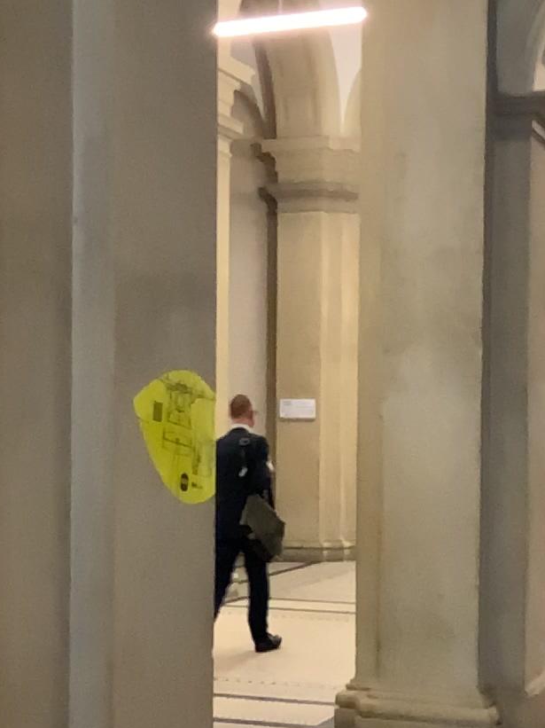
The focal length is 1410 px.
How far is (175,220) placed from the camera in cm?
341

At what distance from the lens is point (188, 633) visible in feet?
11.3

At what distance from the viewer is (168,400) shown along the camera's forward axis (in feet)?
11.0

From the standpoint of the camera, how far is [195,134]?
11.4 ft

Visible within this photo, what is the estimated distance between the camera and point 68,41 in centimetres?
314

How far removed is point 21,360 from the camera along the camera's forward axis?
117 inches

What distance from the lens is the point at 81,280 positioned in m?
3.15
